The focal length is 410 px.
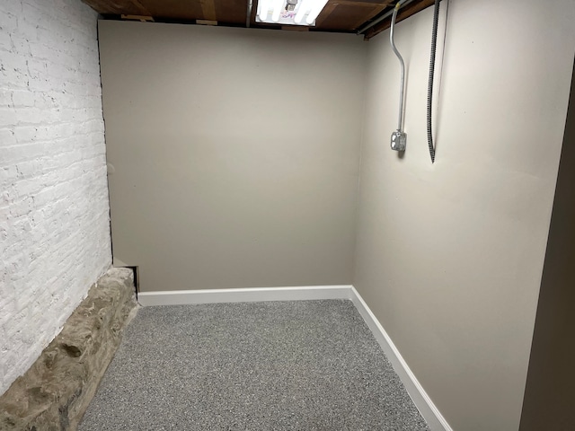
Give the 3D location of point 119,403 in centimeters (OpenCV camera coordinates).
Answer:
(-86, 96, 210)

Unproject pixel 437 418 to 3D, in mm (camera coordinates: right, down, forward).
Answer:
(694, 939, 1894)

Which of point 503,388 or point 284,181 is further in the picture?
point 284,181

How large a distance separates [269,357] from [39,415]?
127cm

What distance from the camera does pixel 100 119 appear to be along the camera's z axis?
109 inches

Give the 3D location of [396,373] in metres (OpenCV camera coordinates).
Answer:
(0.64, 0.92, 2.39)

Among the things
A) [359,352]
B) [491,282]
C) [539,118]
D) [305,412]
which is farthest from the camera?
[359,352]

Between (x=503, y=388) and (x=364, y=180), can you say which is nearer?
(x=503, y=388)

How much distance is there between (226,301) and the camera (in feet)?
10.7

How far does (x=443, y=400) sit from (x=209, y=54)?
100.0 inches

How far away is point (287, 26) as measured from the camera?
2.84 metres

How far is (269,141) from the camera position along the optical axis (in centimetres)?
305

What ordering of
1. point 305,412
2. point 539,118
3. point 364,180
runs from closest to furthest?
point 539,118 < point 305,412 < point 364,180

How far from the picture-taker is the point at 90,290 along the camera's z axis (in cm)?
260

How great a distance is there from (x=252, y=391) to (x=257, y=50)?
87.5 inches

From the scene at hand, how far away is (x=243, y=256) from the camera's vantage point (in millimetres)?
3229

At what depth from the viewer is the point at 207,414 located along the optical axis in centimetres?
203

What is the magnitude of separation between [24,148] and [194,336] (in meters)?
1.56

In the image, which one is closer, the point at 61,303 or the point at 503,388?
the point at 503,388

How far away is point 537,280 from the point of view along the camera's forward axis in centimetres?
129

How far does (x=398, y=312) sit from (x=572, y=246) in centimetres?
133

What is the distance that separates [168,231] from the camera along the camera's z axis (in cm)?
310

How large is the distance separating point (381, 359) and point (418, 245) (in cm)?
84
